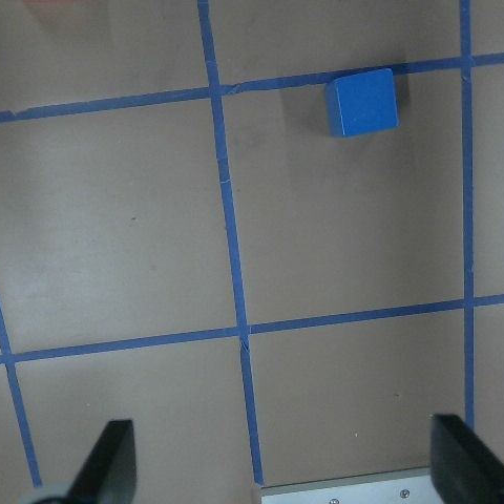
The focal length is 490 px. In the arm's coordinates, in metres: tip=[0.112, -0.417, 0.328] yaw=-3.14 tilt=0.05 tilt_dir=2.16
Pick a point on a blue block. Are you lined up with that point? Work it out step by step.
Blue block: pixel (361, 99)
Going straight down, the gripper lands at: (246, 258)
Offset right in the picture ≈ 0.098 m
Offset up in the picture ≈ 0.145 m
Picture right, in the arm's axes = (cos(yaw), sin(yaw)) = (cos(-3.14), sin(-3.14)) = (-1.000, -0.002)
Picture up, in the arm's axes = (-sin(yaw), cos(yaw)) = (0.002, -1.000)
Move = offset right × picture right + offset up × picture up = 0.098 × (-1.000, -0.002) + 0.145 × (0.002, -1.000) = (-0.098, -0.145) m
New position = tip + move = (0.112, -0.417) + (-0.098, -0.145) = (0.014, -0.562) m
Distance to move = √((-0.098)² + (-0.145)²) = 0.175 m
Lined up (within 0.02 m)? 0.175 ≥ 0.02, so no
